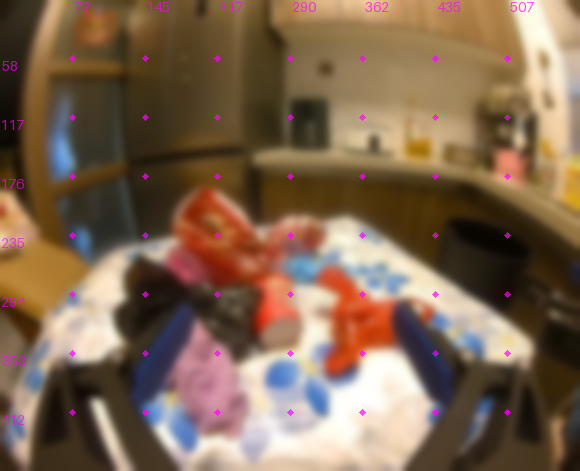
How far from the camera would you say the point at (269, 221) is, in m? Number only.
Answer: 1.143
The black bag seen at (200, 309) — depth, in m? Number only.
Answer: 0.246
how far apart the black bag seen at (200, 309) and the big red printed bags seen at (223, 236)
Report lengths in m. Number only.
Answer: 0.098
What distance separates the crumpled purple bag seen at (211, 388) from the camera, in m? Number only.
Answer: 0.160
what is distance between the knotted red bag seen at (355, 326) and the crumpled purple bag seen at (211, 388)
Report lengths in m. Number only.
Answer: 0.163
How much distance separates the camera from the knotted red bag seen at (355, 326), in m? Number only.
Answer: 0.245
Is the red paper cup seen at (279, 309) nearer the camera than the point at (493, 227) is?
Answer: Yes.
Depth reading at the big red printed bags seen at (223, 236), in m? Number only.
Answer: 0.300
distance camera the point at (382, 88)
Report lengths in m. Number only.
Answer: 1.222
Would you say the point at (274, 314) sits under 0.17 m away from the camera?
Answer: No.
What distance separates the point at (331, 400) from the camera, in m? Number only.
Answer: 0.196
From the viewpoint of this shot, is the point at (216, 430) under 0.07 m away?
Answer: No.
